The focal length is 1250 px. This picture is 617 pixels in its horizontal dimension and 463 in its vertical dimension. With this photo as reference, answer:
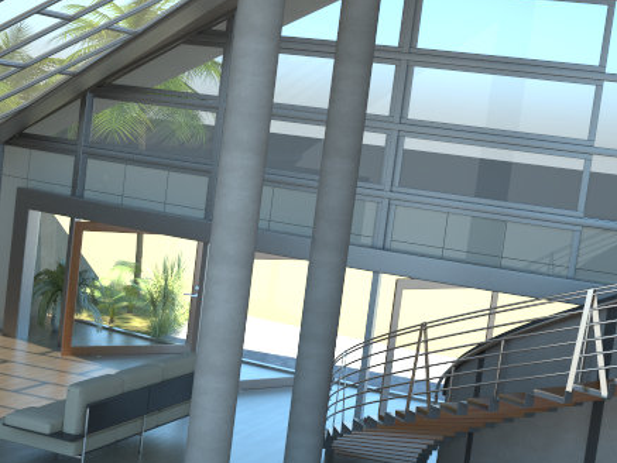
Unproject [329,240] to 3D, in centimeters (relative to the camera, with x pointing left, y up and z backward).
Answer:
(-21, -9, -1230)

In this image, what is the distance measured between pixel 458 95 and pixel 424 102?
45cm

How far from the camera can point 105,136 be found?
1824cm

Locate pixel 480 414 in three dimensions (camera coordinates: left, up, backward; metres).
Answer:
(-1.46, -1.55, -10.61)

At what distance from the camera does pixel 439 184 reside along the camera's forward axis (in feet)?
52.5

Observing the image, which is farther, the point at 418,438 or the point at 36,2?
the point at 36,2

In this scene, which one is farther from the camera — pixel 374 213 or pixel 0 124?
pixel 0 124

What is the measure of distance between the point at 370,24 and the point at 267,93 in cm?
244

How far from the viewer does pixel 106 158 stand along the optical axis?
18.2m

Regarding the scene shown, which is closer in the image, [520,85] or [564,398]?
[564,398]

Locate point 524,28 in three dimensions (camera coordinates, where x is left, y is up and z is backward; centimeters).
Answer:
(-266, 249, -1558)

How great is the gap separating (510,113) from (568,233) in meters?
1.65

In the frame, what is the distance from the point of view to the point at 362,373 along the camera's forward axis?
16410 millimetres

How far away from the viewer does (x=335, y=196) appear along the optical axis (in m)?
12.3

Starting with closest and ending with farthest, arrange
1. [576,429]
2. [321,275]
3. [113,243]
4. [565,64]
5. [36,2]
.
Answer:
[576,429], [321,275], [36,2], [565,64], [113,243]

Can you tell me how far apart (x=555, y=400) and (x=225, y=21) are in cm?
909

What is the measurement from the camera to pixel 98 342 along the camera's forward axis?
18387 millimetres

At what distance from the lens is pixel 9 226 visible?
19.3m

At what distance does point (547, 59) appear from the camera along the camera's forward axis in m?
15.5

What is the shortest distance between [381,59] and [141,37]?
3150 mm

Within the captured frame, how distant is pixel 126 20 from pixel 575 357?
8378 mm

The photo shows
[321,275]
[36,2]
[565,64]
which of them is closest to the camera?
[321,275]

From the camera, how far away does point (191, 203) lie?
17481 millimetres
